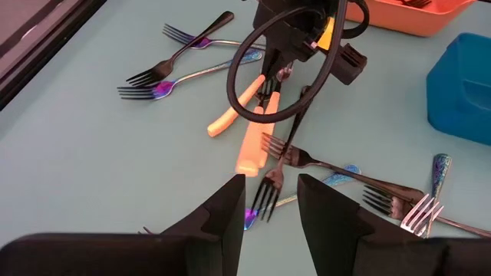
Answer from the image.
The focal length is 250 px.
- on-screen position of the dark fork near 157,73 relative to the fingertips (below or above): above
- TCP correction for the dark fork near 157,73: left 0.13 m / up 0.03 m
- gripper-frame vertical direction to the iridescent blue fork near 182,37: up
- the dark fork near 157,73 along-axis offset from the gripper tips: 0.25 m
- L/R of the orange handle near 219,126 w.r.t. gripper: left
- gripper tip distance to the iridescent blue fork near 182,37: 0.33 m
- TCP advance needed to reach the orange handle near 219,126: 0.19 m
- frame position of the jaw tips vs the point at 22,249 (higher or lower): higher
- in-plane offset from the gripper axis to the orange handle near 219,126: left 0.05 m / down 0.03 m
